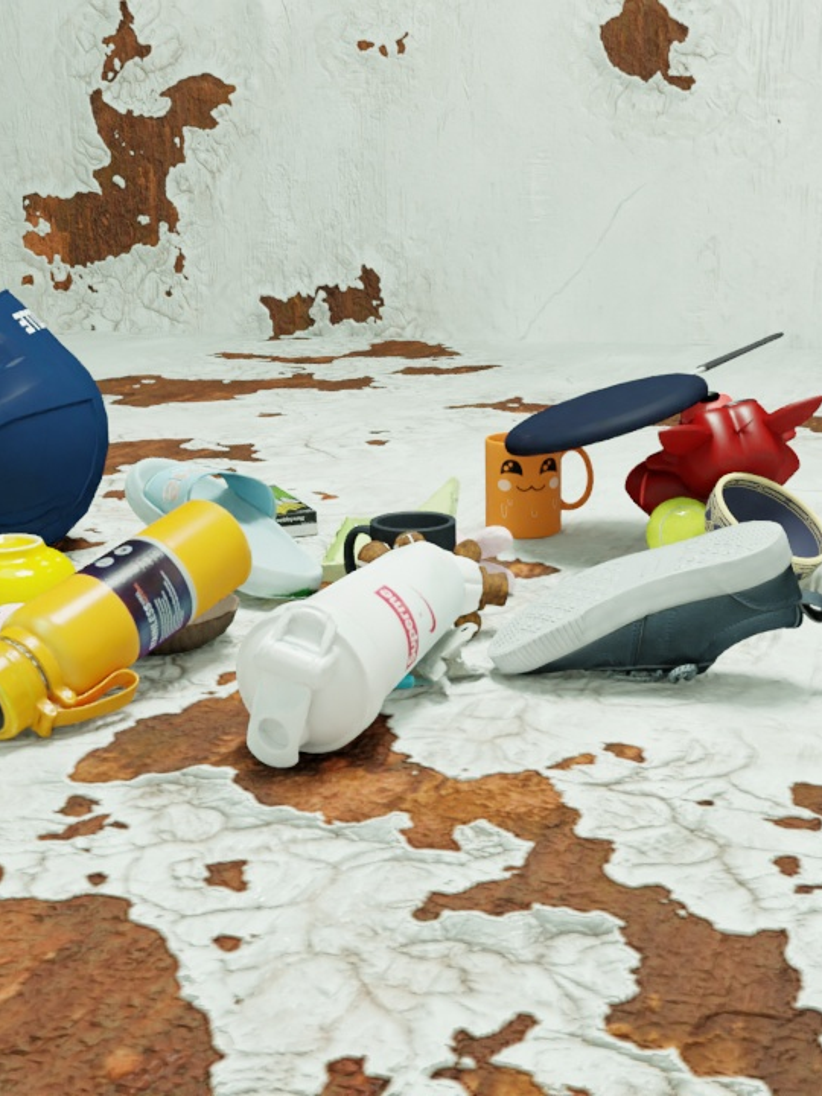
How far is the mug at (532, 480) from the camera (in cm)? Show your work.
Edges: (485, 486), (594, 486)
Physical size parallel to the image plane ~ 11.1 cm
Size in the image = 594 - 485 = 109 px
Focal length ~ 1400 px
Depth = focal length * physical size / size in the image = 1400 * 11.1 / 109 = 142.6 cm
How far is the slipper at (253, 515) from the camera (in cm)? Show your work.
Edges: (143, 459), (318, 587)
Physical size parallel to the image plane ~ 19.4 cm
Size in the image = sqrt((318 - 143)**2 + (587 - 459)**2) = 217 px
Depth = focal length * physical size / size in the image = 1400 * 19.4 / 217 = 125.2 cm
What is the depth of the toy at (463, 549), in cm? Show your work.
Edges: (349, 549), (480, 629)
Physical size parallel to the image plane ~ 11.9 cm
Size in the image = sqrt((480 - 349)**2 + (629 - 549)**2) = 153 px
Depth = focal length * physical size / size in the image = 1400 * 11.9 / 153 = 108.9 cm
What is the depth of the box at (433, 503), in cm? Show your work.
Edges: (321, 562), (460, 485)
Physical size parallel to the image plane ~ 15.1 cm
Size in the image = sqrt((460 - 321)**2 + (562 - 485)**2) = 159 px
Depth = focal length * physical size / size in the image = 1400 * 15.1 / 159 = 133.0 cm
